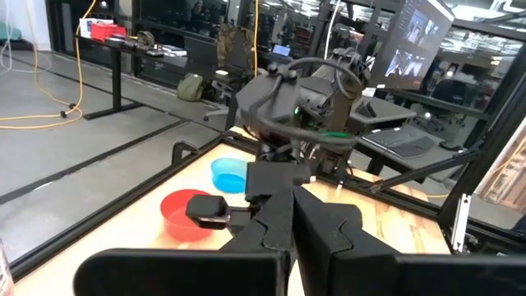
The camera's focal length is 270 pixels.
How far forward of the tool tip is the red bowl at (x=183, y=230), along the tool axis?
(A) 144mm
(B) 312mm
B
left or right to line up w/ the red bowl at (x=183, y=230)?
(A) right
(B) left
B
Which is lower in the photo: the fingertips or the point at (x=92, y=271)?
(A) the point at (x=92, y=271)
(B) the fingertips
A
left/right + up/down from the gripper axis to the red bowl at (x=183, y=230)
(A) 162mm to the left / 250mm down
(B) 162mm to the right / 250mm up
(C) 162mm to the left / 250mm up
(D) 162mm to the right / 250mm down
A
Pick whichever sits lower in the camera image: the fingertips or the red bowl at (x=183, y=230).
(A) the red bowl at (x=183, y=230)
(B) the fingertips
A
